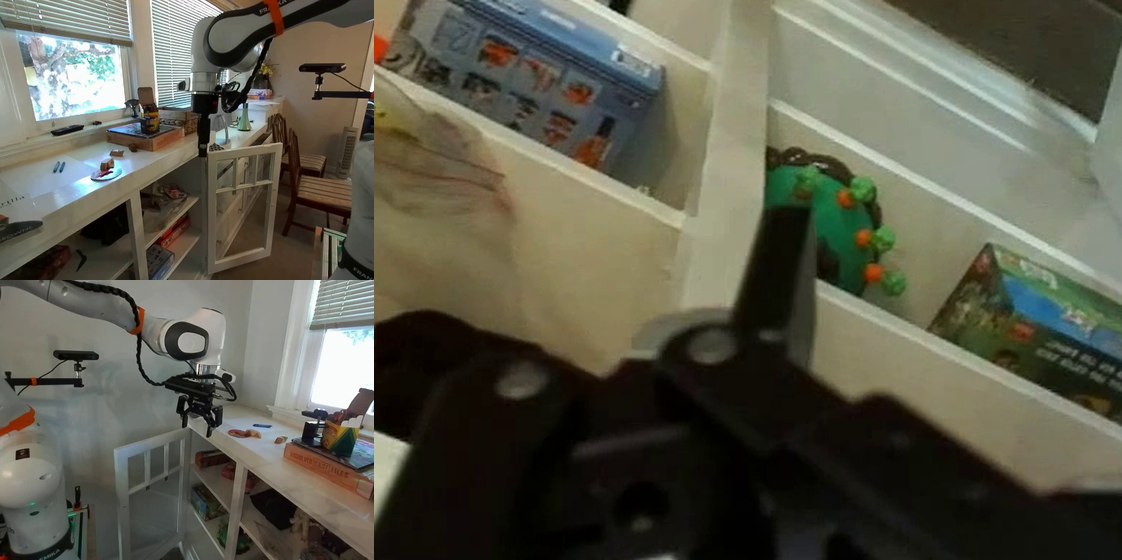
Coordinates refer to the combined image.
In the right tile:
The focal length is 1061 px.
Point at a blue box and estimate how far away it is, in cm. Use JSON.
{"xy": [539, 64], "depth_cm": 85.9}
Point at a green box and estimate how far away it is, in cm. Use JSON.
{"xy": [1060, 339], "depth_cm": 95.2}
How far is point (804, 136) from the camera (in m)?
0.98
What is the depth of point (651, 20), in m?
1.23
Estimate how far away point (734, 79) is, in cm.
87.2
